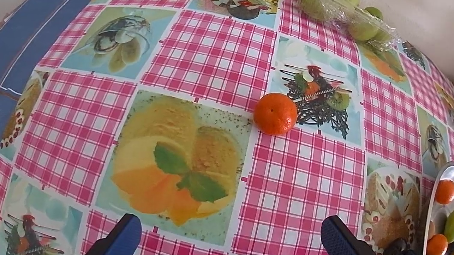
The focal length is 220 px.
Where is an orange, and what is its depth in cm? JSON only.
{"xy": [275, 114], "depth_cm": 17.2}
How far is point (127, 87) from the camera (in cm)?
19.0
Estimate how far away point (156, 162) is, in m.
0.175
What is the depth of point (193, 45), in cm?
21.7
